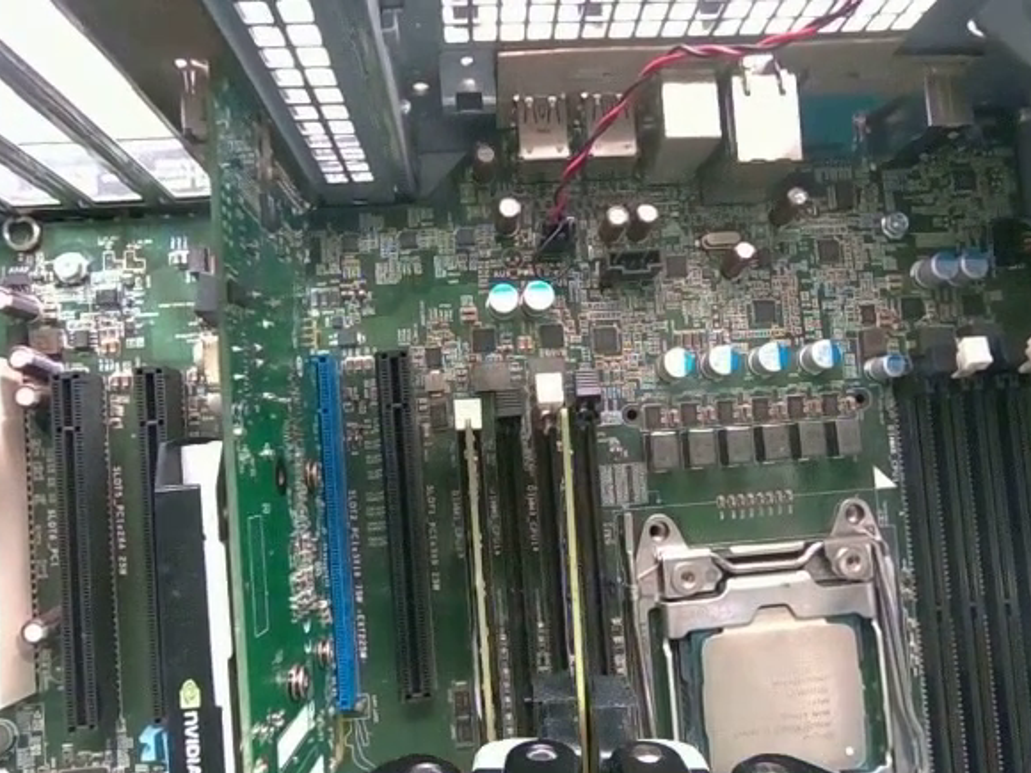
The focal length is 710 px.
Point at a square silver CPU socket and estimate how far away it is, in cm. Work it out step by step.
Pixel: (781, 679)
Edges: (702, 698), (862, 689)
Apparent span = sqrt((862 - 702)^2 + (698 - 689)^2) = 160 px
True span ≈ 4.4 cm
Depth = focal length * true span / apparent span = 710 * 4.4 / 160 = 19.5 cm
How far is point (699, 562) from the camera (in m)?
0.190
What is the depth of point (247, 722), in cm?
11.7
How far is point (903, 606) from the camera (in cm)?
19.7
